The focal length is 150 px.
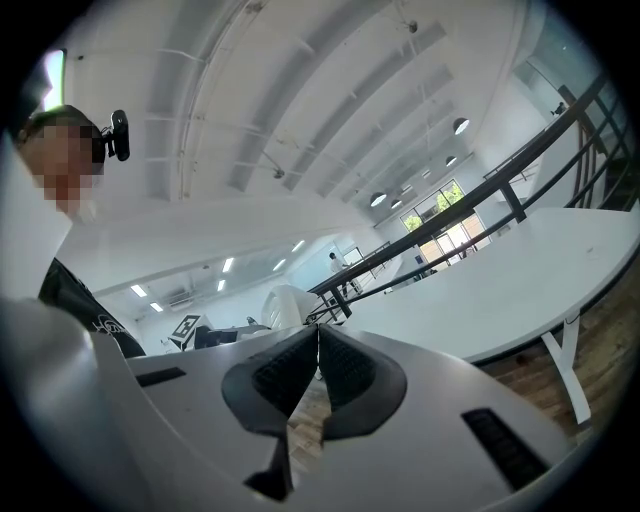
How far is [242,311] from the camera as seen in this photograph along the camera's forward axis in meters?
6.256

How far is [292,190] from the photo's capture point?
4325 millimetres

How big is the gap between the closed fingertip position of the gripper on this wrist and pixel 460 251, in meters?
1.074

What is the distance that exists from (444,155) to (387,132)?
12.133 ft

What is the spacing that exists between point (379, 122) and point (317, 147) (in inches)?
80.65

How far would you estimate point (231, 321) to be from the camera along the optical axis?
230.37 inches

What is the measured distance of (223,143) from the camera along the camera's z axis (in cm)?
204.9

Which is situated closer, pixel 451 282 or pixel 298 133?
pixel 451 282

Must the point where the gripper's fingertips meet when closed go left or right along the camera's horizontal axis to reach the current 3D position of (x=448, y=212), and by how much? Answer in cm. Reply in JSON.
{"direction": "right", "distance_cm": 75.8}

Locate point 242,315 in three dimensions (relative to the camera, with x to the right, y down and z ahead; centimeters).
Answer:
(-352.4, 282.6, 617.5)

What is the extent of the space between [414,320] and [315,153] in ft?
13.544

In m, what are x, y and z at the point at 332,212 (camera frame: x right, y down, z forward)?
(0.474, -1.539, 5.520)

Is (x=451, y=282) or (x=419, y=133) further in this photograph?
(x=419, y=133)

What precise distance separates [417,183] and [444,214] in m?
6.787

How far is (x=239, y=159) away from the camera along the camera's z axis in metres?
2.549

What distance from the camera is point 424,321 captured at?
1.459ft

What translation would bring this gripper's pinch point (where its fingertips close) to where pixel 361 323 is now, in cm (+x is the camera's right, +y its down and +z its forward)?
(23.2, 32.6, 65.3)

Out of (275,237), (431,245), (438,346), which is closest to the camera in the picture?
(438,346)

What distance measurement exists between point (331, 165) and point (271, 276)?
565.1 cm

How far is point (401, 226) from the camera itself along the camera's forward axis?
7.114 metres

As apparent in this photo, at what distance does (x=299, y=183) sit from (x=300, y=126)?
1.799 metres

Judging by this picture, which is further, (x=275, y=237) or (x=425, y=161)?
(x=425, y=161)

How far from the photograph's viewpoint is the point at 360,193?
247.44 inches

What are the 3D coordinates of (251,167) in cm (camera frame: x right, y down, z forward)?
(-142.5, -180.0, 275.0)

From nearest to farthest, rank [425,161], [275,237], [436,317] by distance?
[436,317] < [275,237] < [425,161]

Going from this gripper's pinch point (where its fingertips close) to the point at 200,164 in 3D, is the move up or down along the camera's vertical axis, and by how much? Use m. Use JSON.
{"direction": "up", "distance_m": 1.670}

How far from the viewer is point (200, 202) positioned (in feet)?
7.999
